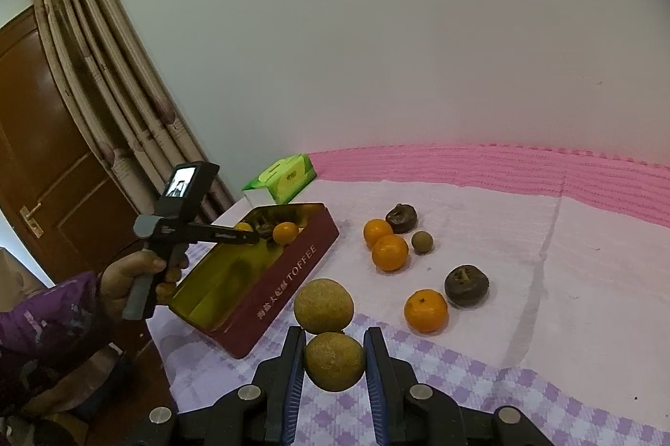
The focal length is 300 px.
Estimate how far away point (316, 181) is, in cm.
62.5
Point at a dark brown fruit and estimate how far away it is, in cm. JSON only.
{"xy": [466, 286], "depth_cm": 24.9}
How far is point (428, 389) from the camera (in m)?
0.077
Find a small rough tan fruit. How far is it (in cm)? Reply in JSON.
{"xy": [335, 360], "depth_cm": 10.4}
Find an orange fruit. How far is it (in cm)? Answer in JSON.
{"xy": [426, 310], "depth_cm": 24.4}
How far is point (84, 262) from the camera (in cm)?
108.1
